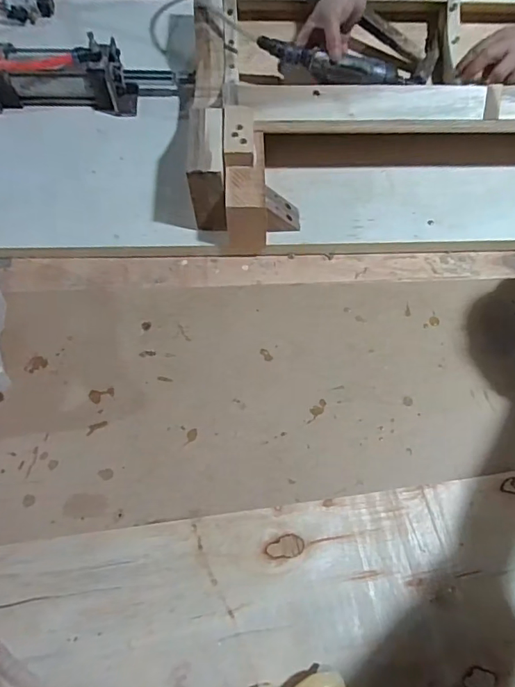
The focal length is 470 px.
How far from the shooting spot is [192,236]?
64.8cm

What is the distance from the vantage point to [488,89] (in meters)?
0.61

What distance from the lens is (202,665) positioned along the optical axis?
39.8 cm

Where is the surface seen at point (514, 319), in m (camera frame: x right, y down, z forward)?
(0.346, -0.031, 0.606)

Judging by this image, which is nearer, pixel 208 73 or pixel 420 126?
pixel 420 126

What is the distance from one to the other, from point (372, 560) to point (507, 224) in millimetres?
499

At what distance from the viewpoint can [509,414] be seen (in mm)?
530

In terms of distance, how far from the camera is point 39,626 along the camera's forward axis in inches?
16.28

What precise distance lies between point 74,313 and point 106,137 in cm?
29.0

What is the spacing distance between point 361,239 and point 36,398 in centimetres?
46.0

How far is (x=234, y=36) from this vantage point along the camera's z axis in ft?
2.42

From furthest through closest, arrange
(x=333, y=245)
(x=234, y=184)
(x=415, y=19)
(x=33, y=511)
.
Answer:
(x=415, y=19) → (x=333, y=245) → (x=234, y=184) → (x=33, y=511)

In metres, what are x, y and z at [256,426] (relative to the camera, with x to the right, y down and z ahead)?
(0.000, 0.098, 0.537)

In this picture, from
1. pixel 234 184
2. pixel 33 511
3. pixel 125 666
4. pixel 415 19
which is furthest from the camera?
pixel 415 19

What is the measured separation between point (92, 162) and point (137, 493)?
48.0 cm

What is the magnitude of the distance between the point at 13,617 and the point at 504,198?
78.4 cm

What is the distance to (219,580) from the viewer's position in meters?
0.44

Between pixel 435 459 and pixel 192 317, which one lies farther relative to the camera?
pixel 192 317

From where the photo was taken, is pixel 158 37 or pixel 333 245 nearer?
pixel 333 245

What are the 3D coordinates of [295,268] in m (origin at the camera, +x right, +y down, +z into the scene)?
(0.053, -0.102, 0.648)

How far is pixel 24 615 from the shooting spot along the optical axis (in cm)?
41.9

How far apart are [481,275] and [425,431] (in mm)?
252

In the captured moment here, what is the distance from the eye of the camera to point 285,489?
1.656 feet
